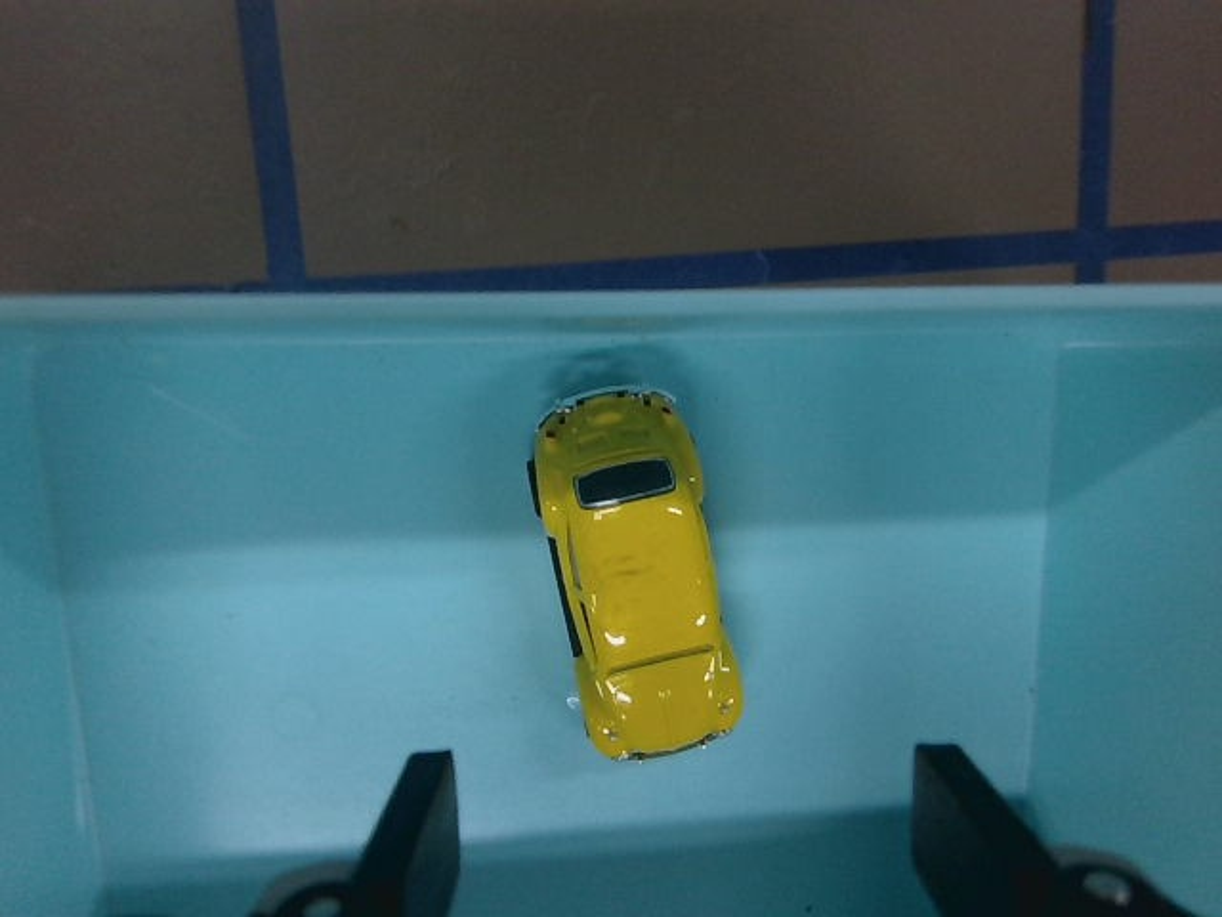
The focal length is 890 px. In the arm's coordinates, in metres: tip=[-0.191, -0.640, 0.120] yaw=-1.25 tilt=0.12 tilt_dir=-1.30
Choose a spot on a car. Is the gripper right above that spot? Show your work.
Car: pixel (617, 482)
Going straight down, the gripper lands at: (633, 662)
Offset right in the picture ≈ -0.003 m
Offset up in the picture ≈ 0.045 m
Picture right, in the arm's axes = (cos(yaw), sin(yaw)) = (cos(-1.25), sin(-1.25)) = (0.315, -0.949)
Picture up, in the arm's axes = (-sin(yaw), cos(yaw)) = (0.949, 0.315)
Move = offset right * picture right + offset up * picture up = -0.003 * (0.315, -0.949) + 0.045 * (0.949, 0.315) = (0.042, 0.017) m
New position = tip + move = (-0.191, -0.640) + (0.042, 0.017) = (-0.149, -0.623) m
Distance to move = sqrt(0.042^2 + 0.017^2) = 0.045 m
Lined up (within 0.02 m)? 0.045 >= 0.02, so no
